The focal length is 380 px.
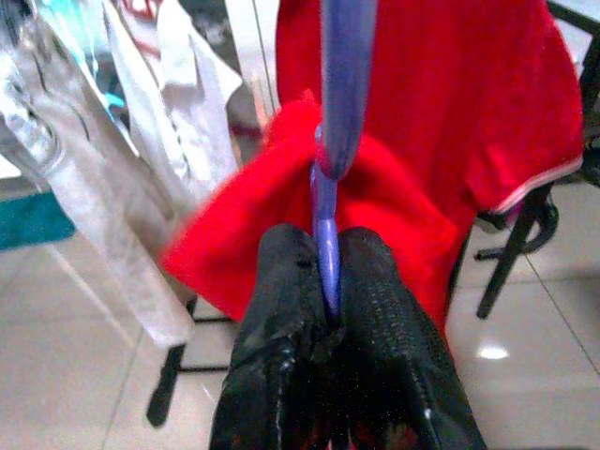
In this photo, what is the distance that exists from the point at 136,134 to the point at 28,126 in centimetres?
18.0

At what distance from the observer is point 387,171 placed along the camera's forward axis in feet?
0.37

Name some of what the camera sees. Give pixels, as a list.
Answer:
- purple hanger (346, 85)

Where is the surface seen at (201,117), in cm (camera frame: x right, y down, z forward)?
(-11.6, -11.8, 44.3)

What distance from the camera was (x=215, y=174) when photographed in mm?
496

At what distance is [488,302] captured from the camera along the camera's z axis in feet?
3.02

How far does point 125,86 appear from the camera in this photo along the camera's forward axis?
1.689ft

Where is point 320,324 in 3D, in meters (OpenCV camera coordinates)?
(0.003, 0.018, 0.064)

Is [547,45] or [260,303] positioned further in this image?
[547,45]

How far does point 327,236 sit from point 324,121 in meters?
0.03

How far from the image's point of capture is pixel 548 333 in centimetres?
89.1

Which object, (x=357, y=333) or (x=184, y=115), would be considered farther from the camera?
(x=184, y=115)

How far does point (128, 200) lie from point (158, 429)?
576 millimetres

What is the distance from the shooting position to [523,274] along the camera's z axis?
3.339 ft

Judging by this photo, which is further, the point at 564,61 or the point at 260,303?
the point at 564,61

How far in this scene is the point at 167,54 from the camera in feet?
1.31

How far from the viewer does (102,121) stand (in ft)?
1.87

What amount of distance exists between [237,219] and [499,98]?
38.8cm
